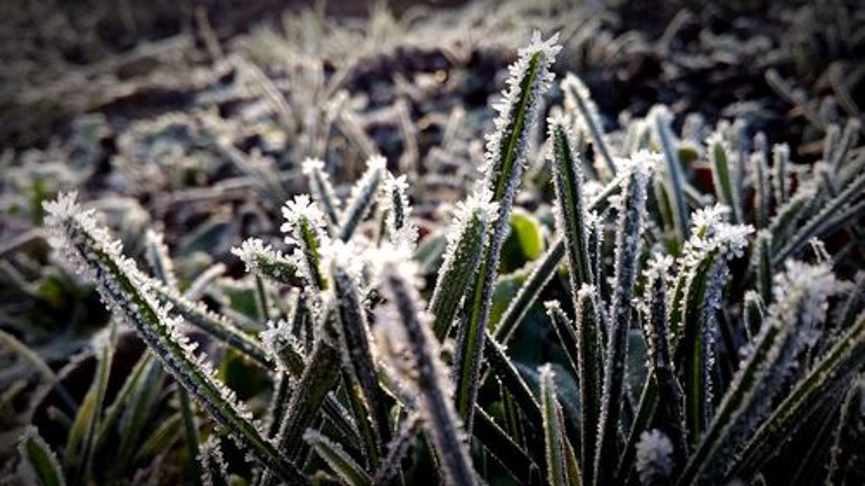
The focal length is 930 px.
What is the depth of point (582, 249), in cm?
14.9
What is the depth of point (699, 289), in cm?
13.5
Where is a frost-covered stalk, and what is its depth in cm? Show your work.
Location: (504, 192)
Edge pixels: (466, 428), (538, 33)
Apparent span = sqrt((538 - 466)**2 + (428 - 33)**2) = 402 px
True span ~ 6.0 cm
Depth = focal length * true span / apparent span = 930 * 6.0 / 402 = 13.9 cm
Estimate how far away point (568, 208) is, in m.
0.148
